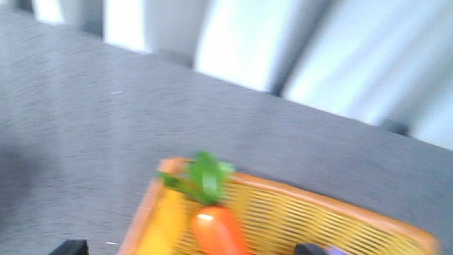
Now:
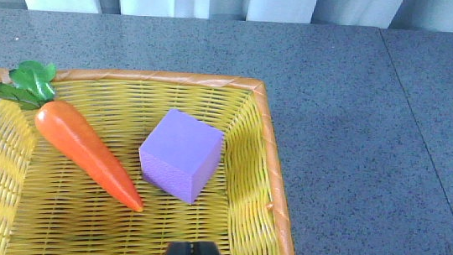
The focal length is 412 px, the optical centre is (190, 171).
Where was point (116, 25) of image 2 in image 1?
[270, 108]
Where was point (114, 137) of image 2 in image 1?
[255, 244]
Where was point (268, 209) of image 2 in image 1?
out of view
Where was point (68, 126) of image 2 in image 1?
[227, 236]
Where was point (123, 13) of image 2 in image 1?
[279, 95]
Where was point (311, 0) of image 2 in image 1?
out of view
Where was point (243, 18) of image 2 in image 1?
[399, 130]
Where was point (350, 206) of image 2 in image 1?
out of view
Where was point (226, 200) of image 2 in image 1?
out of view
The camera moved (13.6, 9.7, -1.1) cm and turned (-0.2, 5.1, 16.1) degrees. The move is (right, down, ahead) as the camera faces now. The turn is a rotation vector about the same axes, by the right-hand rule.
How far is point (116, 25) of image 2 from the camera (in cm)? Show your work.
Match in image 1: (270, 108)
Lens distortion: small
With the camera's turn undone = (270, 108) rotated by (0.2, -5.1, -16.1) degrees = (213, 93)
Disparity in x = 213 - 116 = 97 px
Pixels from centre = 213 - 190 = 23 px
Depth = (focal length × move right - pixels from centre × move ahead) / disparity = (412 × 13.6 - 23 × (-1.1)) / 97 = (5603.2 - (-25.3)) / 97 = 5628.5 / 97 = 58.0 cm
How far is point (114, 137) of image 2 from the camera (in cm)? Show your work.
Match in image 1: (255, 244)
Lens distortion: small
With the camera's turn undone = (255, 244) rotated by (0.2, -5.1, -16.1) degrees = (235, 226)
Disparity in x = 235 - 114 = 121 px
Pixels from centre = 235 - 190 = 45 px
Depth = (focal length × move right - pixels from centre × move ahead) / disparity = (412 × 13.6 - 45 × (-1.1)) / 121 = (5603.2 - (-49.5)) / 121 = 5652.7 / 121 = 46.7 cm
